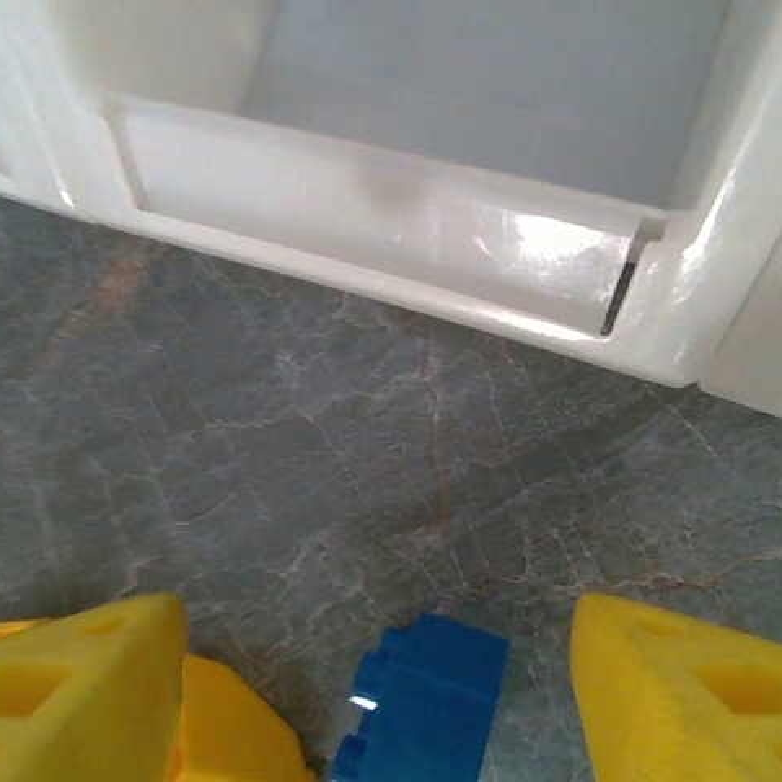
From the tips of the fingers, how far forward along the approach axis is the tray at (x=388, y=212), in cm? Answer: 3.5 cm
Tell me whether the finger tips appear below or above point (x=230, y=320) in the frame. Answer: below
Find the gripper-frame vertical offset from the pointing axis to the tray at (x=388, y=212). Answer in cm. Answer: up by 5.3 cm
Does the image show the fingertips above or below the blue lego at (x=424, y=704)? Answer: above
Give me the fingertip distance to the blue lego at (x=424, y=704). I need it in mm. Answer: 24 mm
